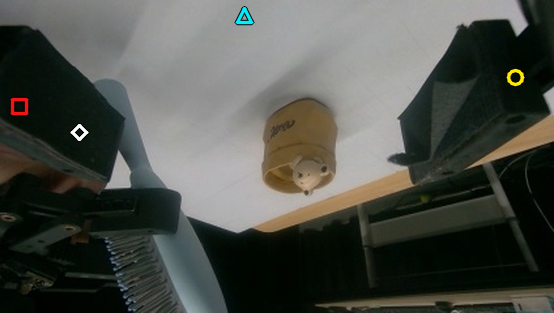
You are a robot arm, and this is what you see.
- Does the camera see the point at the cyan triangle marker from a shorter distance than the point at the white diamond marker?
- no
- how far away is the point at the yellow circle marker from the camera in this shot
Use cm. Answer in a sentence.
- The range from the camera to the point at the yellow circle marker is 5.4 cm.
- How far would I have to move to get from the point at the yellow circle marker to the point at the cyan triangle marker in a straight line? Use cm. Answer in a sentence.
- The point at the yellow circle marker and the point at the cyan triangle marker are 27.1 cm apart.
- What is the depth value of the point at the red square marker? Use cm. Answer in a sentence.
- Along the camera's viewing axis, the point at the red square marker is 6.3 cm out.
